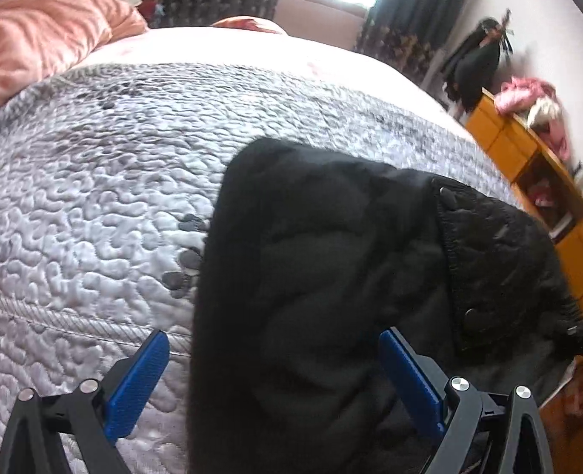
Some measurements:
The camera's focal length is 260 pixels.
How far is point column 154, row 303 from me, looking through this camera, in cm? Number only. Answer: 17.0
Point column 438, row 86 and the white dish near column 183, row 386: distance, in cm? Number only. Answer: Not in the image
How far is the grey quilted bedspread near column 83, row 202 from me, looking through this camera, in cm? Number only. Answer: 19.8
